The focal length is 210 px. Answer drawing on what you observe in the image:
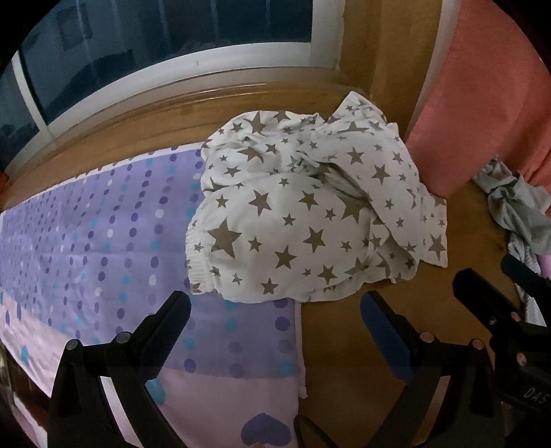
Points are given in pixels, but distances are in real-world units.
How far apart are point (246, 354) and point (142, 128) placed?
1.100 ft

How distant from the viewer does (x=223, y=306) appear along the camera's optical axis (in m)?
0.18

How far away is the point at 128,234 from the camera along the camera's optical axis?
22.2cm

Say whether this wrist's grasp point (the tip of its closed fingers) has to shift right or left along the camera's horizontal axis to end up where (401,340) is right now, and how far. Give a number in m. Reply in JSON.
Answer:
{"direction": "right", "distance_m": 0.048}

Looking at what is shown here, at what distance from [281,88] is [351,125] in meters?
0.10

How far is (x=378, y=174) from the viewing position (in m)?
0.19

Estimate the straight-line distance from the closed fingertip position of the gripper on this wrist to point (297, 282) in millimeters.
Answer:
56

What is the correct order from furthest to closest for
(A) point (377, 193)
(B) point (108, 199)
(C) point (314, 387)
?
(B) point (108, 199) → (A) point (377, 193) → (C) point (314, 387)

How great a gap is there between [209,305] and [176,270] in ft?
0.17

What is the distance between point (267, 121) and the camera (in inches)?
10.28

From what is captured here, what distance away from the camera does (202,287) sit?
178 mm

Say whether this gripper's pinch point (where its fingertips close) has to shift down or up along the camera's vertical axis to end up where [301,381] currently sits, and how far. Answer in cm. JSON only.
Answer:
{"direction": "down", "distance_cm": 9.3}

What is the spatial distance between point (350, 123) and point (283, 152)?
0.319 ft

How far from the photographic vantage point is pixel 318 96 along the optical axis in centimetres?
24.1

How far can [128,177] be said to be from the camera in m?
0.27

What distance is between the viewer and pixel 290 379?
14.7 centimetres

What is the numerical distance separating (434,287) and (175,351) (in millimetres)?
282

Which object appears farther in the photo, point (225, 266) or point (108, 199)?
point (108, 199)

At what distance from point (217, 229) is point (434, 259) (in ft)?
0.80

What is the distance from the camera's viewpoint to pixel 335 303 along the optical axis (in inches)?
7.24

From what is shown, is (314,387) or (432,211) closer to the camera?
(314,387)

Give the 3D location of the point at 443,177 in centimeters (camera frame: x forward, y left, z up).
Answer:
(22.1, -24.0, 7.8)

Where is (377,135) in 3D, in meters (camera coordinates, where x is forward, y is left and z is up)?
(0.205, -0.119, 0.113)

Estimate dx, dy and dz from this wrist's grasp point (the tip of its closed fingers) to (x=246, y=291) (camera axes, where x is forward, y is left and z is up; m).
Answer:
(0.043, 0.024, -0.016)

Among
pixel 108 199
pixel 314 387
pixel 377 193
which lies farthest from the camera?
pixel 108 199

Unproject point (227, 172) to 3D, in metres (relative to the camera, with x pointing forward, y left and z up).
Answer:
(0.213, 0.050, 0.063)

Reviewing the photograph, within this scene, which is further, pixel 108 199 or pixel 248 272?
pixel 108 199
